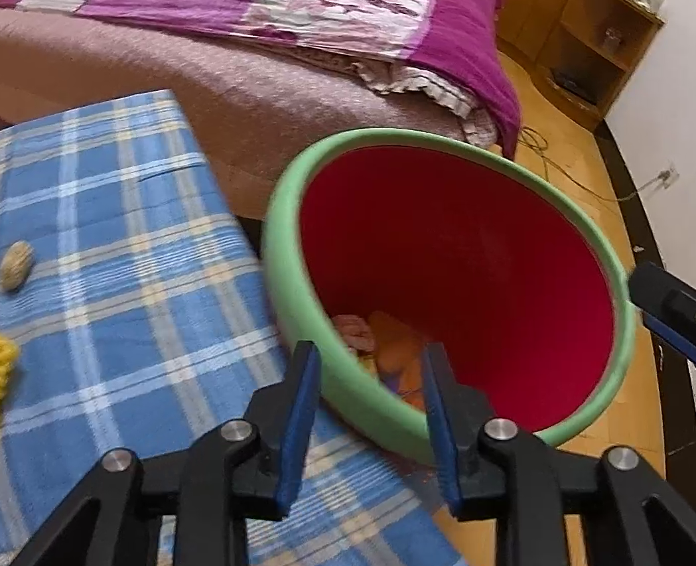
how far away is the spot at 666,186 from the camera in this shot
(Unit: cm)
The depth is 119.2cm.
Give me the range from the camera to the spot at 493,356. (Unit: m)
I'd say 0.379m.
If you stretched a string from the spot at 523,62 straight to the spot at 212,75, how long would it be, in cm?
approx 242.1cm
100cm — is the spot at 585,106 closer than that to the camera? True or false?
false
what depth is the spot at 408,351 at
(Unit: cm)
Roughly 44.7cm.
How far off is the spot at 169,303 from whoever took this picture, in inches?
Looks like 8.1in.
